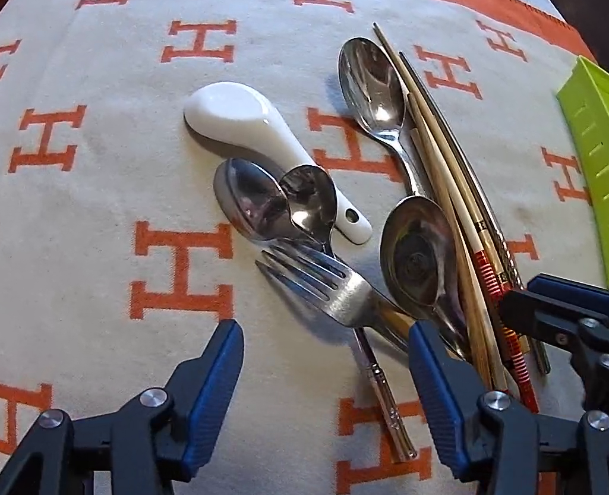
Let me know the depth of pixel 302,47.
About 212 mm from the camera.

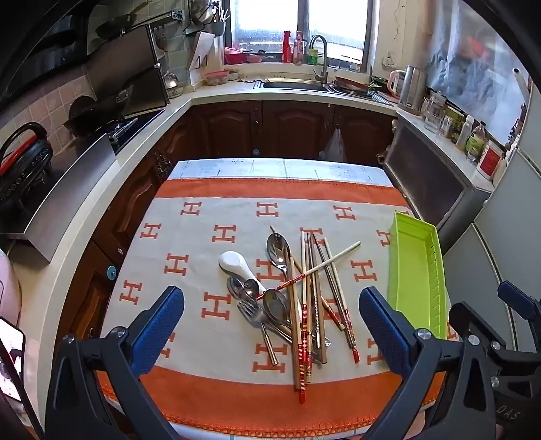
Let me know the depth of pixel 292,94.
About 836 mm from the camera.

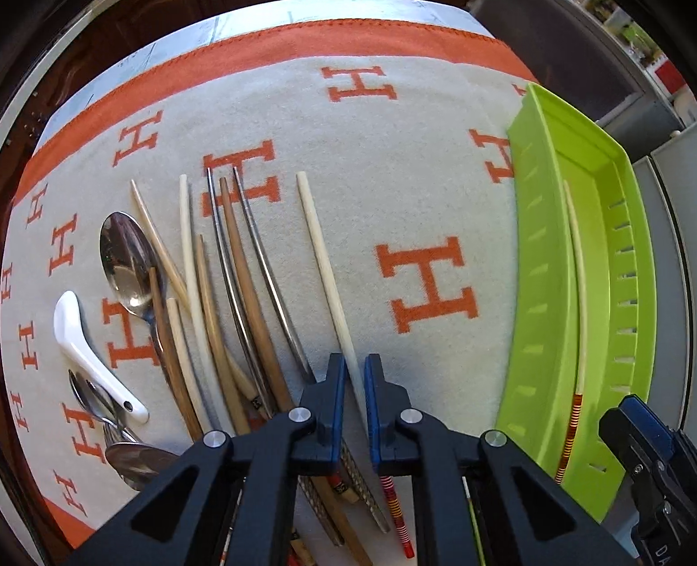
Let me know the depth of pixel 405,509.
About 114 mm from the camera.

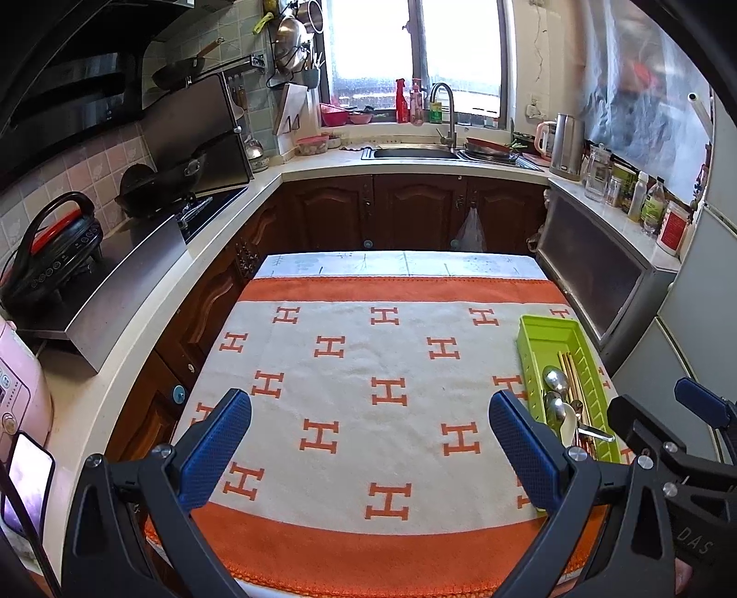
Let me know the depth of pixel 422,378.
About 384 mm from the camera.

